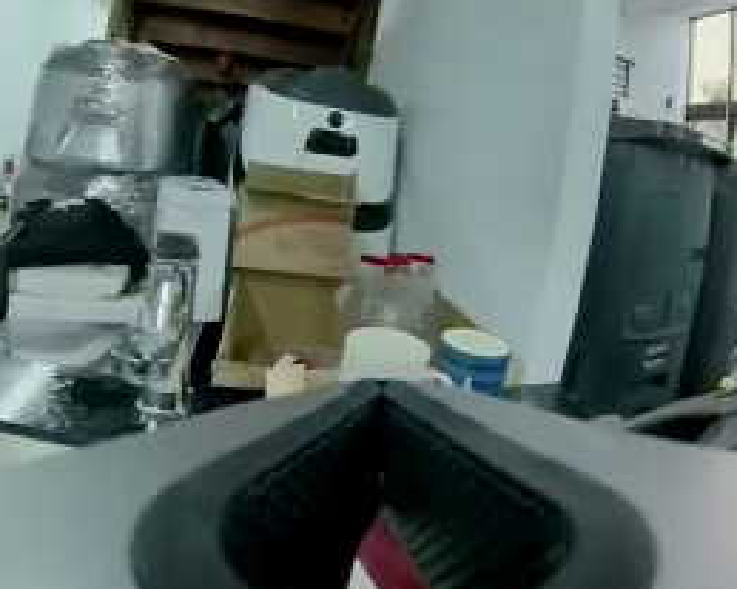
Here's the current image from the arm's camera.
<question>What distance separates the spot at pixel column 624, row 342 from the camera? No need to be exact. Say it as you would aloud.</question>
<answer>One hundred two centimetres</answer>
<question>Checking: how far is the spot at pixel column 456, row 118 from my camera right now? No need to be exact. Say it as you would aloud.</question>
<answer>One hundred sixteen centimetres</answer>
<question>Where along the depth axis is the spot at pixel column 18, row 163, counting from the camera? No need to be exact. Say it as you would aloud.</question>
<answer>One hundred fifteen centimetres</answer>
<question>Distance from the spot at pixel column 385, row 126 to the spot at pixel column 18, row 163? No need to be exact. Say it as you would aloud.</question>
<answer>One hundred twenty-four centimetres</answer>
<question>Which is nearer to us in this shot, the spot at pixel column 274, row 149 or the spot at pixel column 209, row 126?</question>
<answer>The spot at pixel column 274, row 149</answer>
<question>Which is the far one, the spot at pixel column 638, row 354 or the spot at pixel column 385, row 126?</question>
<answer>The spot at pixel column 385, row 126</answer>
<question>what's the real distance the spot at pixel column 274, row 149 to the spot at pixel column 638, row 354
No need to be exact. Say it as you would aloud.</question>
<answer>One hundred nineteen centimetres</answer>
